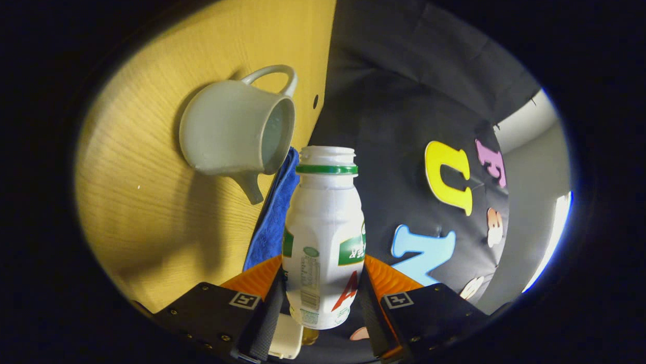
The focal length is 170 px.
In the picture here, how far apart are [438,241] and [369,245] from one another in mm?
257

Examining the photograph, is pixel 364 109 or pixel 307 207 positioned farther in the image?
pixel 364 109

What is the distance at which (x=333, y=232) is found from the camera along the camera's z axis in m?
0.084

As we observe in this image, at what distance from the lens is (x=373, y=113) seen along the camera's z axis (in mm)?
583

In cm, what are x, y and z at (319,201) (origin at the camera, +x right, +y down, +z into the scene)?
(-0.2, 1.2, 8.8)

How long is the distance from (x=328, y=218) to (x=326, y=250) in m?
0.020

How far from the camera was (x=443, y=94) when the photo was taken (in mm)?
594

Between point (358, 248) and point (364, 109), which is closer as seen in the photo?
point (358, 248)

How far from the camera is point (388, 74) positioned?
0.579 m

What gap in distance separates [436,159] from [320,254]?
656mm

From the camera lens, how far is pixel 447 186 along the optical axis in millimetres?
501

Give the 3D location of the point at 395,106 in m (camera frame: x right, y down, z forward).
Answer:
(0.307, -0.366, 0.587)

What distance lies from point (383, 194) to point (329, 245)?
44.1 cm

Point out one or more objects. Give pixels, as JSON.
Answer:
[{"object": "teapot", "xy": [232, 129]}, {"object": "water bottle", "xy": [324, 238]}, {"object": "blue cloth", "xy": [272, 216]}]

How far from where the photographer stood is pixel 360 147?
1.791ft

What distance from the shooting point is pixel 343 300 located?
90 mm

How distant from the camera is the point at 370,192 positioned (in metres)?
0.488

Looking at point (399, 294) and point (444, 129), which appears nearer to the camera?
point (399, 294)
